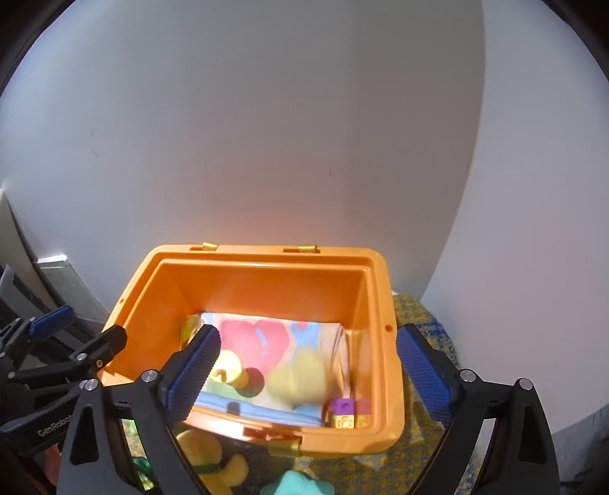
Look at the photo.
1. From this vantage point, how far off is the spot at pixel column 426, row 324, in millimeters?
336 mm
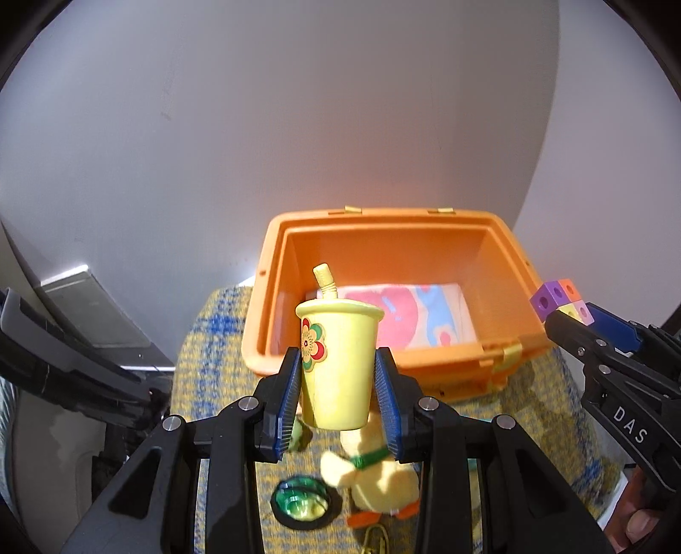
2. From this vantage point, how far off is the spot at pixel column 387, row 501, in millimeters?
163 mm
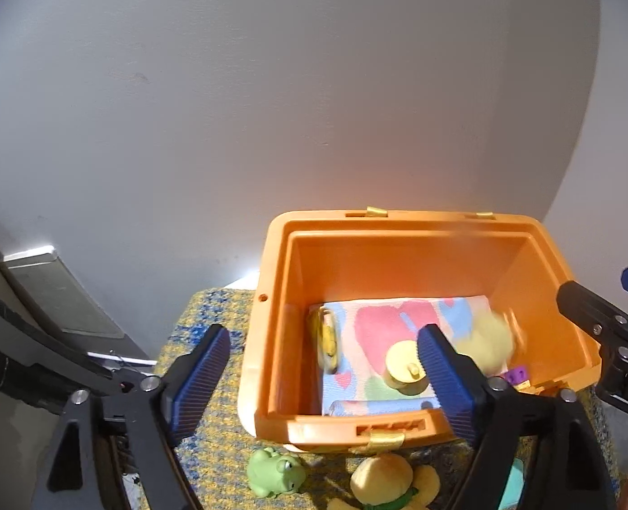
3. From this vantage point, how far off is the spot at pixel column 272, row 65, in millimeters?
205 mm
